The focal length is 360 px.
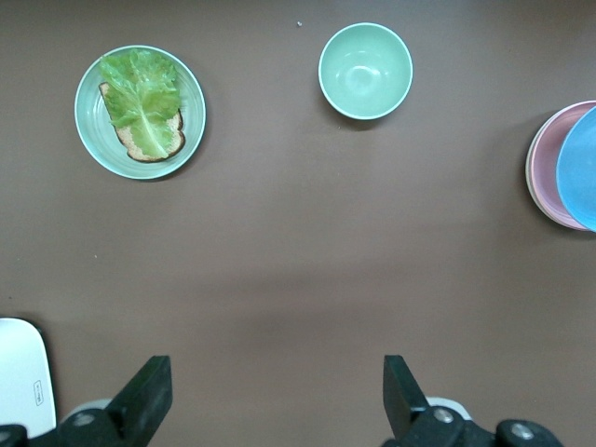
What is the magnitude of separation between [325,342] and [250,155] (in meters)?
0.33

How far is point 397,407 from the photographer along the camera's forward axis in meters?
0.13

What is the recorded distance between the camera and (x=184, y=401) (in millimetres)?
608

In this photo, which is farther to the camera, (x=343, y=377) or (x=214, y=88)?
(x=343, y=377)

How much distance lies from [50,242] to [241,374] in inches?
15.05

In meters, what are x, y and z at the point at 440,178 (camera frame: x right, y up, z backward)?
(0.223, 0.079, -0.574)

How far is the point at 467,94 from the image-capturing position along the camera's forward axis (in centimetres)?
56.3

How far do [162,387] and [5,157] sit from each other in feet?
2.06

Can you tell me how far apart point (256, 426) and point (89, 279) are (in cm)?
37.3

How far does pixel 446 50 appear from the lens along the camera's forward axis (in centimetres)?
55.7

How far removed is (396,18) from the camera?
0.55 m

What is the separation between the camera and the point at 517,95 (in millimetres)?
562

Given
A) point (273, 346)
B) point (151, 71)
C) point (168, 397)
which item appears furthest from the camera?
point (273, 346)

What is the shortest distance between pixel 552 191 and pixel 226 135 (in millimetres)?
518

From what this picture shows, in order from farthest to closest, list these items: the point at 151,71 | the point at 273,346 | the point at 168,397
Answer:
the point at 273,346 > the point at 151,71 > the point at 168,397

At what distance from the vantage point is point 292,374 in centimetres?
60.2

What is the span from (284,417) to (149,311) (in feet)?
0.95

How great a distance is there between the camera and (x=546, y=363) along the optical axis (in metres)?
0.60

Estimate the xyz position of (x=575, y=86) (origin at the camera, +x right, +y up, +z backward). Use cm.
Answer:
(43.1, 22.2, -56.1)

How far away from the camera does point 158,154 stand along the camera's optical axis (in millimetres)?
533

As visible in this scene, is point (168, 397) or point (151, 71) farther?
point (151, 71)

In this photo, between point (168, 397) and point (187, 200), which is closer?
point (168, 397)

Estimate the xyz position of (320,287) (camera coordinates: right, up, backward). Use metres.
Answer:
(0.032, -0.097, -0.589)
